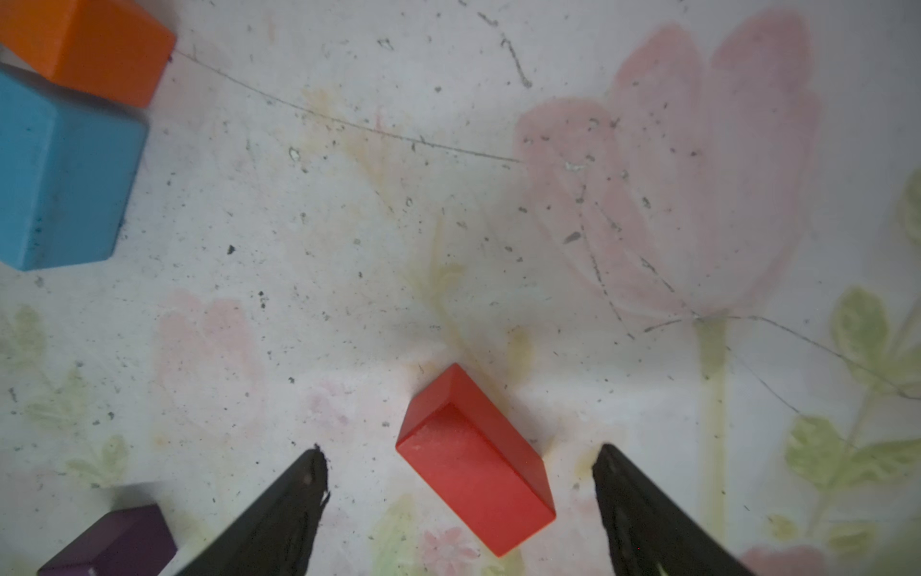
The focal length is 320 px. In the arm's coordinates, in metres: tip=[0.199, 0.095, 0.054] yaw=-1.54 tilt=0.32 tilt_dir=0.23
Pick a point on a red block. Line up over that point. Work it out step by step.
Red block: pixel (458, 440)
Going straight down, the gripper lands at: (461, 431)
Gap right in the image ~ -0.001 m
Gap up in the image ~ -0.003 m
Image right, in the arm's axes = (cos(yaw), sin(yaw)) = (cos(-1.54), sin(-1.54)) = (0.031, -1.000)
Image up, in the arm's axes = (-sin(yaw), cos(yaw)) = (1.000, 0.031)
Move = gap right * image right + gap up * image up = -0.001 * (0.031, -1.000) + (-0.003) * (1.000, 0.031) = (-0.003, 0.001) m
Goal = tip + move = (0.199, 0.095) + (-0.003, 0.001) = (0.196, 0.096) m
Length of the move = sqrt((-0.003)**2 + 0.001**2) = 0.003 m
Lined up before the move (within 0.02 m)? 0.003 < 0.02, so yes
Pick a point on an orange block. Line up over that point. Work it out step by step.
Orange block: pixel (94, 44)
Going straight down, the gripper lands at: (461, 431)
Gap right in the image ~ -0.116 m
Gap up in the image ~ 0.118 m
Image right, in the arm's axes = (cos(yaw), sin(yaw)) = (cos(-1.54), sin(-1.54)) = (0.031, -1.000)
Image up, in the arm's axes = (-sin(yaw), cos(yaw)) = (1.000, 0.031)
Move = gap right * image right + gap up * image up = -0.116 * (0.031, -1.000) + 0.118 * (1.000, 0.031) = (0.114, 0.120) m
Goal = tip + move = (0.199, 0.095) + (0.114, 0.120) = (0.313, 0.215) m
Length of the move = sqrt(0.114**2 + 0.120**2) = 0.166 m
Lined up before the move (within 0.02 m)? 0.166 >= 0.02, so no
